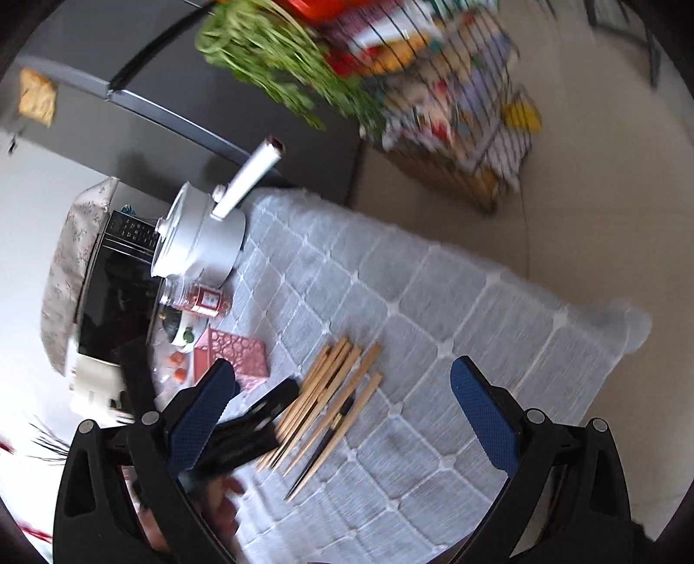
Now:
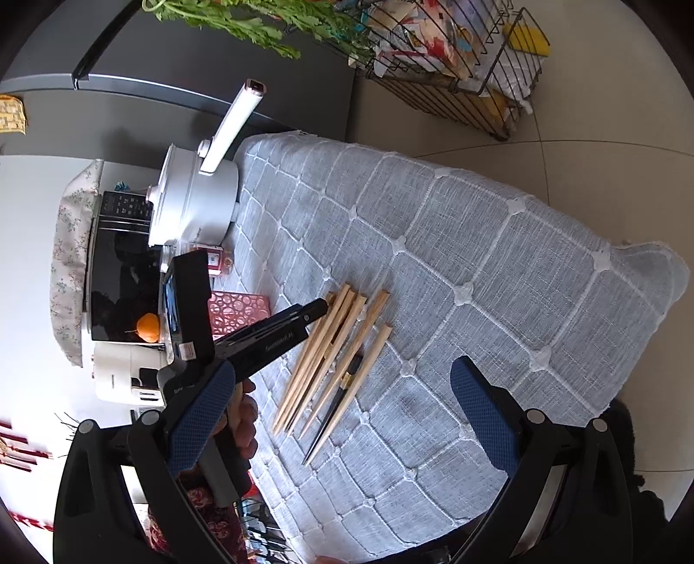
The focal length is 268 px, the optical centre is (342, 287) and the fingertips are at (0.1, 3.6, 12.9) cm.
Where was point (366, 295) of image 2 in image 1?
[361, 347]
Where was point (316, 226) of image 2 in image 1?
[319, 284]
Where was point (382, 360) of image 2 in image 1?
[372, 404]
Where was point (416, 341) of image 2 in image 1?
[403, 387]
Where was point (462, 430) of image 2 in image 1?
[441, 461]
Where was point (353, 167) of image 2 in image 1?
[358, 236]
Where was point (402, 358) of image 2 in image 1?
[390, 402]
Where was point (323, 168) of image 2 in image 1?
[330, 234]
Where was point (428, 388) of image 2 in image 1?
[412, 426]
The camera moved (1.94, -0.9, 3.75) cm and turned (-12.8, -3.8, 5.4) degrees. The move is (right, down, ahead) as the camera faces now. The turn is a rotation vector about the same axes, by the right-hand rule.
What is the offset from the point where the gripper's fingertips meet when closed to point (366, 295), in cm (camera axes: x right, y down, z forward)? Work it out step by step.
Match in image 1: (361, 347)
Lens distortion: small
Without the rotation = (361, 347) rotated by (12.8, 3.8, -5.4) degrees = (381, 284)
Parallax in x = 381 − 366 = 15 px
Pixels from centre = 381 − 342 = 39 px
Depth = (focal length × move right − pixels from centre × move ahead) / parallax = (268 × 1.94 − 39 × 3.75) / 15 = (519.92 − 146.25) / 15 = 373.67 / 15 = 24.9 cm
Right of the camera = (x − centre x) × depth / focal length = (366 − 342) × 24.9 / 268 = 2.2 cm
Down from the camera = (y − centre y) × depth / focal length = (295 − 287) × 24.9 / 268 = 0.7 cm
From the fingertips = (right, down, depth) − fingertips = (2.2, 0.7, 24.9) − (0.1, 3.6, 12.9) = (2.1, -2.9, 12.0) cm
Would the fingertips close on that exact spot? no
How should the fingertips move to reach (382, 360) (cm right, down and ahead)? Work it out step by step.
Match in image 1: (372, 404)
Lens distortion: too large to triangulate
Depth by eye ≈ 22.2 cm
Right of the camera ≈ 3.5 cm
Down from the camera ≈ 6.3 cm
From the fingertips = (right, down, depth) − fingertips = (3.5, 6.3, 22.2) − (0.1, 3.6, 12.9) = (3.4, 2.7, 9.3) cm
Would the fingertips close on that exact spot? no
